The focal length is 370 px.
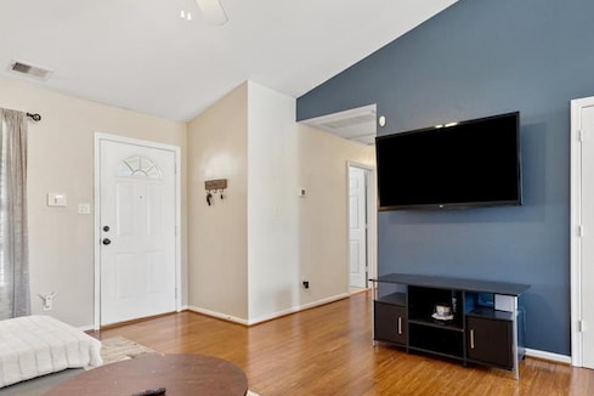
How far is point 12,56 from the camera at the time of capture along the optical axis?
314cm

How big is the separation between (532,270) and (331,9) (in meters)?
2.81

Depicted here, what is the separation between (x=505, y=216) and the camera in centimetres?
314

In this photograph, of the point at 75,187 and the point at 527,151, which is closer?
the point at 527,151

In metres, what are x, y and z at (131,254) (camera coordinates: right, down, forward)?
(-1.90, 0.66, 4.24)

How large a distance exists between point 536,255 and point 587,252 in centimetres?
34

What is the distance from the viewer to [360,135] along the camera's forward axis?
17.9 ft

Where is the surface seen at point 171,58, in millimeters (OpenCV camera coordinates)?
(-1181, -1305, 3589)

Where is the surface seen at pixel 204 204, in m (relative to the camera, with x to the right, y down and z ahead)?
(-1.15, 0.09, 4.61)

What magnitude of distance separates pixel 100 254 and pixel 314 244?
255 centimetres

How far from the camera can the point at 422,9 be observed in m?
3.53

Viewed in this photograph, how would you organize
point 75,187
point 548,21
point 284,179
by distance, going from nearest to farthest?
point 548,21
point 75,187
point 284,179

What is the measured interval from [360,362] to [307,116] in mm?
2963

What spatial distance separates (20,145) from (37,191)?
1.45 feet

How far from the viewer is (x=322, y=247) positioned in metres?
5.06

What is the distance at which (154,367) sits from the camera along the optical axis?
1.82 meters

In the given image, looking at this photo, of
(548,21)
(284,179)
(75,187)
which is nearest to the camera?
(548,21)

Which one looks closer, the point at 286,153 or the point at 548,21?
the point at 548,21

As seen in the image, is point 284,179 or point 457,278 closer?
point 457,278

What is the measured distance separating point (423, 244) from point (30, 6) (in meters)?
3.72

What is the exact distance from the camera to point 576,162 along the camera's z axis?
9.31ft

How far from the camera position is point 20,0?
265 cm

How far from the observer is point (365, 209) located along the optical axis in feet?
20.3
